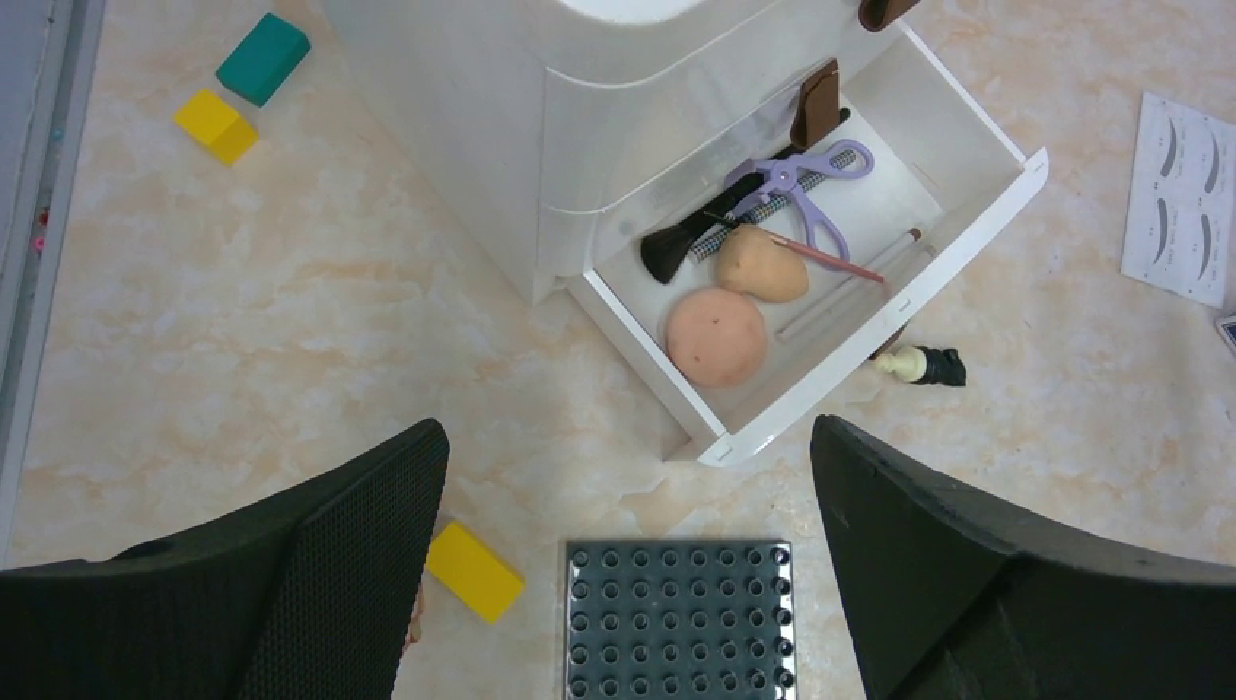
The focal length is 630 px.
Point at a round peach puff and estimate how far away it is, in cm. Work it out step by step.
Pixel: (714, 336)
Edges: (666, 338), (767, 338)
Span in the image = 767 - 666 = 101 px
True span: about 5.9 cm
Depth = focal length * true span / span in the image = 630 * 5.9 / 101 = 36.8 cm
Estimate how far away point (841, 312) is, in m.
0.386
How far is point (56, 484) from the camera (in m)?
0.312
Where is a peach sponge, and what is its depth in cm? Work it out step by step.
Pixel: (760, 266)
Edges: (719, 250), (807, 278)
Span in the image = sqrt((807 - 719)^2 + (278 - 250)^2) = 92 px
True span: about 5.4 cm
Depth = focal length * true span / span in the image = 630 * 5.4 / 92 = 37.0 cm
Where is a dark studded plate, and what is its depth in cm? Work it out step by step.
Pixel: (678, 619)
Edges: (564, 619), (795, 619)
Span in the image = 795 - 564 = 231 px
True span: about 12.8 cm
Depth = focal length * true span / span in the image = 630 * 12.8 / 231 = 34.9 cm
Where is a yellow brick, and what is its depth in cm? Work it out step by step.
Pixel: (474, 570)
Edges: (453, 592), (491, 550)
Span in the image = sqrt((491 - 453)^2 + (592 - 550)^2) = 57 px
True span: about 2.7 cm
Depth = focal length * true span / span in the image = 630 * 2.7 / 57 = 29.8 cm
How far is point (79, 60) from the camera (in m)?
0.368
